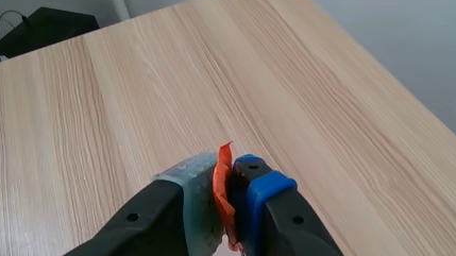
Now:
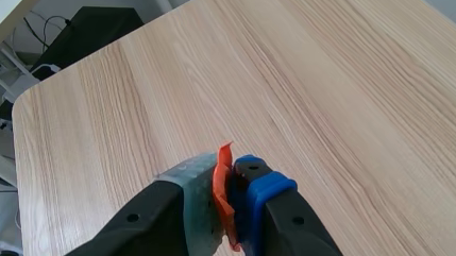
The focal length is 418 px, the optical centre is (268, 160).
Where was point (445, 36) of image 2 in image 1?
[367, 68]
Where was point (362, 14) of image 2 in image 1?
[303, 42]
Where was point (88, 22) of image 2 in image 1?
[45, 22]
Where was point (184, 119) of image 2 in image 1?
[138, 110]
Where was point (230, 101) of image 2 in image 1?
[182, 99]
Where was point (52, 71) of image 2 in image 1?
[2, 63]
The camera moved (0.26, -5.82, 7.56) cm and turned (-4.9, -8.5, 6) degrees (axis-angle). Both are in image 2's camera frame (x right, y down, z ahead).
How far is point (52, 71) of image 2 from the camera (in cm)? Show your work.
In image 1: (2, 63)
Lens distortion: too large to triangulate
Depth ≈ 115.9 cm
